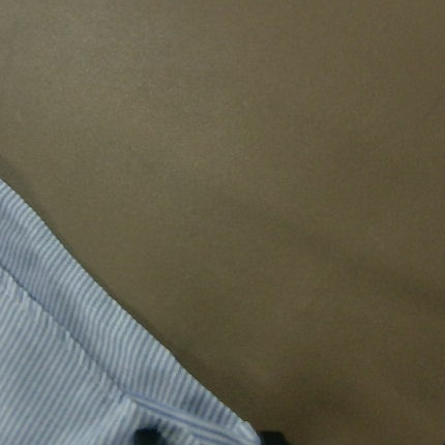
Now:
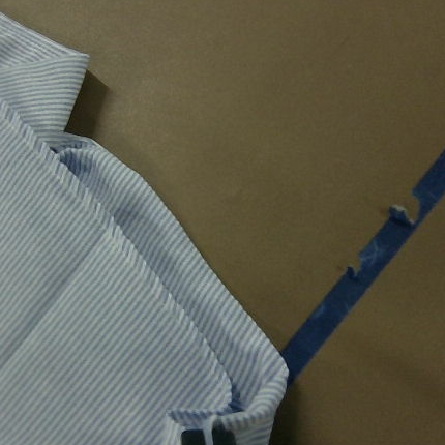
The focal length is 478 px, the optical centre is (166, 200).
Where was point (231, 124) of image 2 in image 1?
[296, 212]
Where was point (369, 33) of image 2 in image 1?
out of view
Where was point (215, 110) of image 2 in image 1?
[275, 193]
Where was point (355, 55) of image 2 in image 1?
out of view
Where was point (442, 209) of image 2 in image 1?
out of view
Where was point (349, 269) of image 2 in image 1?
out of view
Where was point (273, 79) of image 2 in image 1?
[347, 153]
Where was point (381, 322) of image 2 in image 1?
out of view
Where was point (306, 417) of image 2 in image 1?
out of view
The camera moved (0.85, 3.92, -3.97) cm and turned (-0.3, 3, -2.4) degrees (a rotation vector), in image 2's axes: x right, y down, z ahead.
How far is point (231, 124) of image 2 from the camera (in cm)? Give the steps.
Same point in image 1: (296, 212)
Lens distortion: small
Corrected for the turn = (296, 212) rotated by (0.3, -3, 2.4) degrees = (269, 214)
Shift in y = 214 - 124 = 90 px
Pixels from centre = 214 - 200 = 14 px
Depth = (focal length · move down - pixels from centre · move ahead) / shift = (478 · 3.92 - 14 · (-3.97)) / 90 = (1873.76 - (-55.58)) / 90 = 1929.34 / 90 = 21.4 cm
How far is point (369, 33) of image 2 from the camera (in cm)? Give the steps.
Same point in image 1: out of view, so can't triangulate
Estimated depth ≈ 21.1 cm
